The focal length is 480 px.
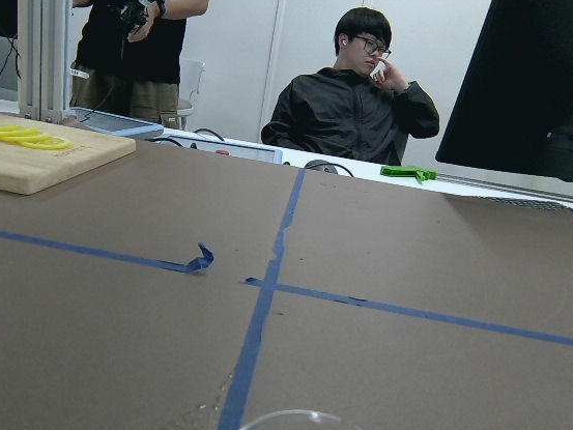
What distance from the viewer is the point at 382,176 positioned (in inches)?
49.70

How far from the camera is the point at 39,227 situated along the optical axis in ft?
1.245

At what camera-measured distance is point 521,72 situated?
28.61 inches

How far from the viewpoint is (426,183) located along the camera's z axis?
126.0 cm

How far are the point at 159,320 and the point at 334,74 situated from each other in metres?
1.704

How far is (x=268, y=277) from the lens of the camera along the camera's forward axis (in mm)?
363

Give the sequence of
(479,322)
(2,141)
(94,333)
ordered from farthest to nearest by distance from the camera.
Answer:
(2,141)
(479,322)
(94,333)

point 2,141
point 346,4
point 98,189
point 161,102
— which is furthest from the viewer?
point 346,4

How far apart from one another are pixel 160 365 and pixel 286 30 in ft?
8.094

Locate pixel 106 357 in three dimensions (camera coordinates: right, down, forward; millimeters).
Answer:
(-93, 73, 245)

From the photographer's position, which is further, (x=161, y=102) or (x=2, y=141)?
(x=161, y=102)

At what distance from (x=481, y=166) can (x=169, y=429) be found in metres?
0.712

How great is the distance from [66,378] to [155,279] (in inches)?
4.36

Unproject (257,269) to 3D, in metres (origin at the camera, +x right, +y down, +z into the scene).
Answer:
(-0.023, 0.043, 0.372)

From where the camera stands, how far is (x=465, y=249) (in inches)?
19.69

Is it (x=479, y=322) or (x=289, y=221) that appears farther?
(x=289, y=221)

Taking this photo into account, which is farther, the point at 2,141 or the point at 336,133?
the point at 336,133

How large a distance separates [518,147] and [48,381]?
30.36 inches

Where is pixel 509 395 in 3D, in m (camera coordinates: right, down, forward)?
(0.125, 0.101, 0.274)

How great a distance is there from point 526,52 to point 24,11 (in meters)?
0.730

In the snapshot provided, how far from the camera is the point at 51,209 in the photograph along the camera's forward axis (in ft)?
1.370

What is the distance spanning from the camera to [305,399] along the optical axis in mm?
242

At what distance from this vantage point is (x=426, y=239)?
1.669 feet
